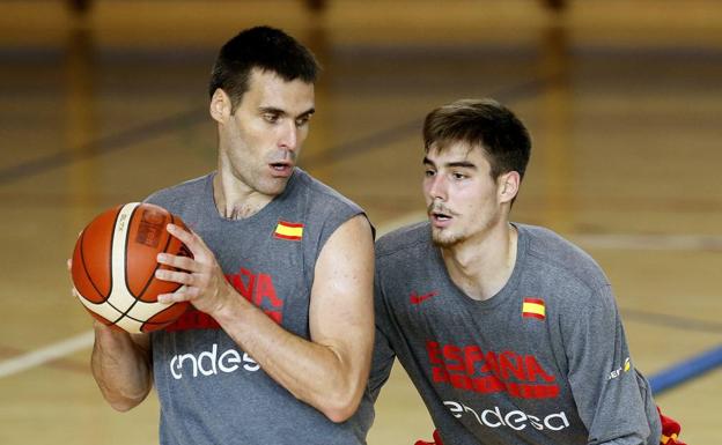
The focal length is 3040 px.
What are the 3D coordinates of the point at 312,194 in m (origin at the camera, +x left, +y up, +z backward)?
(0.13, 0.07, -7.96)

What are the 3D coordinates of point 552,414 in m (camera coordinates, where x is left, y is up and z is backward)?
(-0.55, -0.56, -8.80)

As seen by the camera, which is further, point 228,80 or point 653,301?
point 653,301

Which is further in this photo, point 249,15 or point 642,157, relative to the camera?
point 249,15

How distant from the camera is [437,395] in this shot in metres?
9.14

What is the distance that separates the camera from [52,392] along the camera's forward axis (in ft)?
43.3

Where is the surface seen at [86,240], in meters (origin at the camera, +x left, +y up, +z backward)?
(0.69, -0.05, -7.61)

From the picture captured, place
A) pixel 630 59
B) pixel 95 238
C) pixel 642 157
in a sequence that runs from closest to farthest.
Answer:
pixel 95 238
pixel 642 157
pixel 630 59

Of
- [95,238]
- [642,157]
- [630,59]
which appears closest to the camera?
[95,238]

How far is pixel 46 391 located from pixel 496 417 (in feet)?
15.2

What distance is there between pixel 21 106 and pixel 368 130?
3745 millimetres

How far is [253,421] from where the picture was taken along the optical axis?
7.81 meters

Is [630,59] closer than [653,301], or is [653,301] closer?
[653,301]

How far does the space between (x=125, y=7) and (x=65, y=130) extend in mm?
9853

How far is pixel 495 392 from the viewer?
28.9 feet

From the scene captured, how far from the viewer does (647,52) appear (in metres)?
30.5

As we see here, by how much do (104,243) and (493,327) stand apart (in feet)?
4.99

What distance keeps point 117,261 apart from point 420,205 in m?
12.4

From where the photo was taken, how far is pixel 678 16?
33.0 meters

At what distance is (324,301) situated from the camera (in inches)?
300

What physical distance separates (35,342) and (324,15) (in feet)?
61.8

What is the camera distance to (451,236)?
27.7 ft

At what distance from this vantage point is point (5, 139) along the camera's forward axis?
24.6m
